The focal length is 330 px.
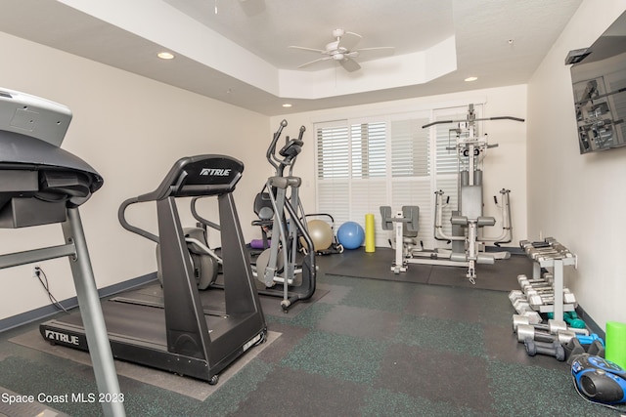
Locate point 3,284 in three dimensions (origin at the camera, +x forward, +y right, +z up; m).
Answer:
(2.90, -2.74, -0.67)

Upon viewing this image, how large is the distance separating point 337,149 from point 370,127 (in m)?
0.74

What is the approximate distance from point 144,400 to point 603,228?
3267 millimetres

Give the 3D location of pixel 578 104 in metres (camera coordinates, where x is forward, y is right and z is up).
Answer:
(2.41, 1.95, 0.76)

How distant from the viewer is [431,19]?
371 centimetres

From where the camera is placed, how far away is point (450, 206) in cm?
552

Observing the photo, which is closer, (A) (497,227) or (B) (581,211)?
(B) (581,211)

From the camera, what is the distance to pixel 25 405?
57.6 inches

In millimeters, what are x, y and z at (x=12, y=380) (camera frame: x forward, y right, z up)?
(2115, -1939, -1110)

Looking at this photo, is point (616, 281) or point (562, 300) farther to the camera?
point (562, 300)

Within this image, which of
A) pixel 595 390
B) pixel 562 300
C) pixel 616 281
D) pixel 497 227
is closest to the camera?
pixel 595 390

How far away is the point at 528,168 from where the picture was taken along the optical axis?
4945 mm

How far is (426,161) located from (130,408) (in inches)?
204

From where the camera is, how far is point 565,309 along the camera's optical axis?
8.63 ft

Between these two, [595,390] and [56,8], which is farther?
[56,8]

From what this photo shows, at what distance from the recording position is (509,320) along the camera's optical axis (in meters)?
2.83

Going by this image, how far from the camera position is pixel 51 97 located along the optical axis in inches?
126

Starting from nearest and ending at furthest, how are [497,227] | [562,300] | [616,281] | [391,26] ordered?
1. [616,281]
2. [562,300]
3. [391,26]
4. [497,227]

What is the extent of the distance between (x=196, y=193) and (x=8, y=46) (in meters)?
2.47

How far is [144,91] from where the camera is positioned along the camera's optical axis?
4.15 metres

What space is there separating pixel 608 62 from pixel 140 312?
3.82 m

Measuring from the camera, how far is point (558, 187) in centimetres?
346

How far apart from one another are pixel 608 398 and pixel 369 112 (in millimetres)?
5121
